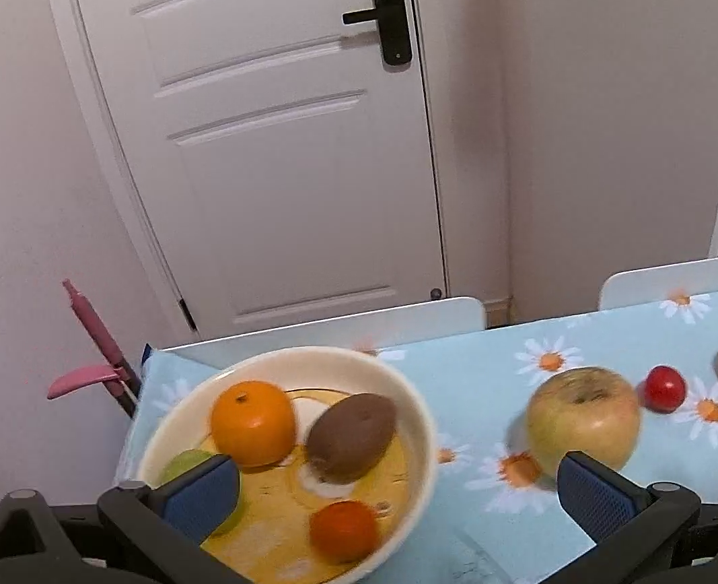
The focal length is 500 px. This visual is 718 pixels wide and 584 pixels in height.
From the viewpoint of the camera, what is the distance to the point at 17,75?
815 millimetres

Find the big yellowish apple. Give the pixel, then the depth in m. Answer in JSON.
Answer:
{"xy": [583, 422], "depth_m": 0.252}

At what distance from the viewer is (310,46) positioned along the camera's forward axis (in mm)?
1068

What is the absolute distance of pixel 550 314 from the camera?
44.30 inches

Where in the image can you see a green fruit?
(190, 465)

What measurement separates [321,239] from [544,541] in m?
1.160

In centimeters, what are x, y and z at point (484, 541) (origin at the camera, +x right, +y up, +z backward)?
(7.3, -14.7, -26.4)

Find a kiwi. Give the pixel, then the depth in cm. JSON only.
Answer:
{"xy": [352, 437], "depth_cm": 29.8}

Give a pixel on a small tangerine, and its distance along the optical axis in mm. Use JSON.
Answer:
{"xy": [344, 531], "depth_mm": 247}

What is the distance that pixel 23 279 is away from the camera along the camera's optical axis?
0.820m

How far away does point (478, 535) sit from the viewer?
0.880 ft

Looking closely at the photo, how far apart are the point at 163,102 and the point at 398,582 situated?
118.7 cm

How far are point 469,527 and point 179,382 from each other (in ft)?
0.821

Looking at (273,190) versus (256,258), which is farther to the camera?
(256,258)

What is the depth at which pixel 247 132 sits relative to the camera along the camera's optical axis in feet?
3.867

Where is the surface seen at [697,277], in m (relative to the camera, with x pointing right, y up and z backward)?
(0.310, 0.021, -0.388)

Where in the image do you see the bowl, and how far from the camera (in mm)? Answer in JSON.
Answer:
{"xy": [418, 417], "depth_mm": 311}

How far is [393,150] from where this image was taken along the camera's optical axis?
1221 millimetres

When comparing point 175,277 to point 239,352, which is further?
point 175,277

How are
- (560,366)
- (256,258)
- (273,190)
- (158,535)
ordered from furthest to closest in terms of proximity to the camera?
(256,258)
(273,190)
(560,366)
(158,535)

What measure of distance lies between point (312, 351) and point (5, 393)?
686 mm

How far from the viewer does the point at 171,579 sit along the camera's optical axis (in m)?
0.062
